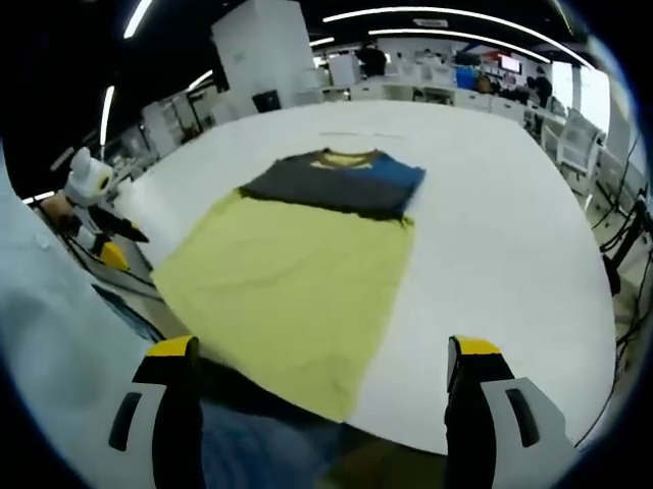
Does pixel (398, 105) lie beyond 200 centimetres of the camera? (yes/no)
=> no
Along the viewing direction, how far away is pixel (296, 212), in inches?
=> 13.0 inches
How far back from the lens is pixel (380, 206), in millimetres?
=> 284 millimetres
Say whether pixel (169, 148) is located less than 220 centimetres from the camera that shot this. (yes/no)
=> no
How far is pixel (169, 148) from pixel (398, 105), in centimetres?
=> 617.7 centimetres
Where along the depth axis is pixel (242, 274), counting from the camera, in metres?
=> 0.261 metres
